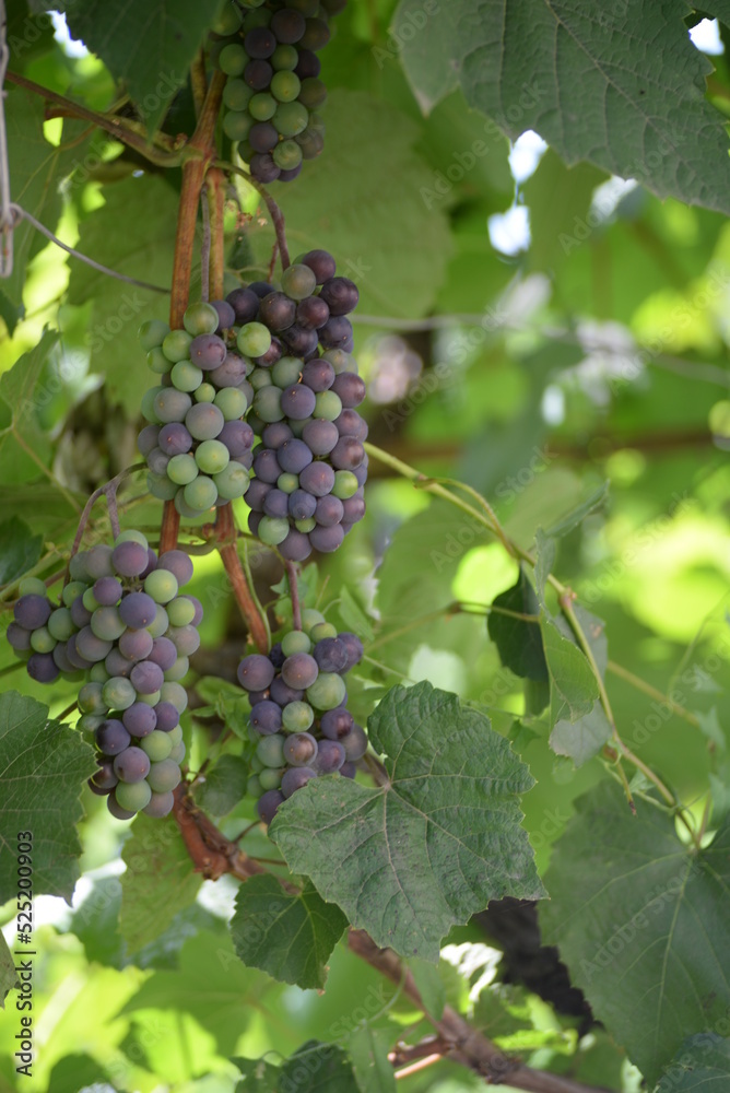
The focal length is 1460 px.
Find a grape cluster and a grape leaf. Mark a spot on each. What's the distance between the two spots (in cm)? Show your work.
Grape cluster: at (307, 412), depth ≈ 66.0 cm
Grape leaf: at (418, 824), depth ≈ 68.3 cm
Difference across the image ≈ 19.7 cm
Depth difference = 68.3 − 66.0 = 2.3 cm
Total distance = √(difference across the image² + depth difference²) = √(19.7² + 2.3²) = 19.8 cm
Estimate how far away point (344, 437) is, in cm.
67.4
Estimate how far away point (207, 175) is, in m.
0.711
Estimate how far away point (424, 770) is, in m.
0.694
